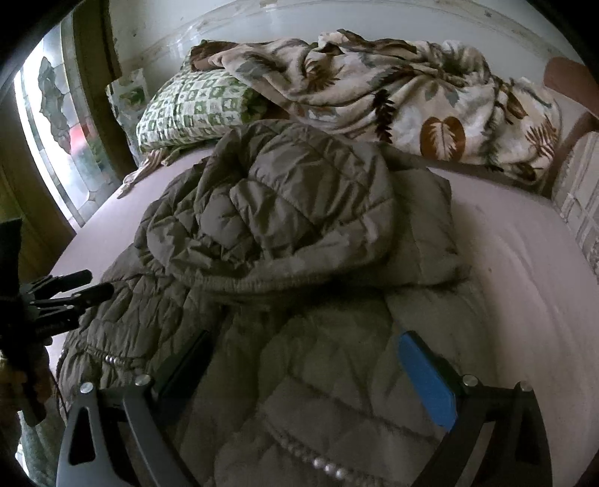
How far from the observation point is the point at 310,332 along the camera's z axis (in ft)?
0.64

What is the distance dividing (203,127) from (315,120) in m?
0.29

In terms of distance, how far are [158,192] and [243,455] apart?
57.8 centimetres

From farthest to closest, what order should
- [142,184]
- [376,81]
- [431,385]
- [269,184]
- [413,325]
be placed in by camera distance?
[142,184], [376,81], [269,184], [413,325], [431,385]

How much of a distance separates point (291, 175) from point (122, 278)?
27.4 centimetres

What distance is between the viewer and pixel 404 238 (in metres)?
0.22

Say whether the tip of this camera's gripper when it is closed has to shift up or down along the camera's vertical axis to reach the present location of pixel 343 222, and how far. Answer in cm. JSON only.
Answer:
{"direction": "up", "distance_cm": 7.5}

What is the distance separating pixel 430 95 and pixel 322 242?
19.36 inches

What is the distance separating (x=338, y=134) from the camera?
477mm

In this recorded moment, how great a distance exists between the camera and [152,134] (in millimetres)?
527

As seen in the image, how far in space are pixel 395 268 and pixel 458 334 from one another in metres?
0.09

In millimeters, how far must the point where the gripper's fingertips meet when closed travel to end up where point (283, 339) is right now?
75

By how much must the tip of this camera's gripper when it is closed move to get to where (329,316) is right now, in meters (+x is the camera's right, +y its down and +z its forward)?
(0.022, 0.010, 0.073)

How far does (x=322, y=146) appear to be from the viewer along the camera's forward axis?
0.813 ft

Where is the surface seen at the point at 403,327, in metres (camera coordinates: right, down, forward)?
(0.090, 0.057, 0.190)

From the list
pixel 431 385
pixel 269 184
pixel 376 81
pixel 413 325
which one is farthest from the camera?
pixel 376 81

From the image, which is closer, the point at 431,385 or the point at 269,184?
the point at 431,385

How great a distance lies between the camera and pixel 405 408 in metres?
0.14

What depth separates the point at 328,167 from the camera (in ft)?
0.76

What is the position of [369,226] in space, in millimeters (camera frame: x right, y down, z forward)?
(61, -34, 203)

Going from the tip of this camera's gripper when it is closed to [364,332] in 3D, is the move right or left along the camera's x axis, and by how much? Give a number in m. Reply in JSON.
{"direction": "right", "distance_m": 0.051}

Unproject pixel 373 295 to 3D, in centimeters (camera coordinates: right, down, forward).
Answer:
(7.0, 3.1, 22.0)

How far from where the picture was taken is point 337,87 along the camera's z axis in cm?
42.1

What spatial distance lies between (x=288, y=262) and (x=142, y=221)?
0.772 ft

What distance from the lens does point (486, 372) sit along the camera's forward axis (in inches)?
5.15

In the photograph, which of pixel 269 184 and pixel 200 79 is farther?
pixel 200 79

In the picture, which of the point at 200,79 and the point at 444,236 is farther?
the point at 200,79
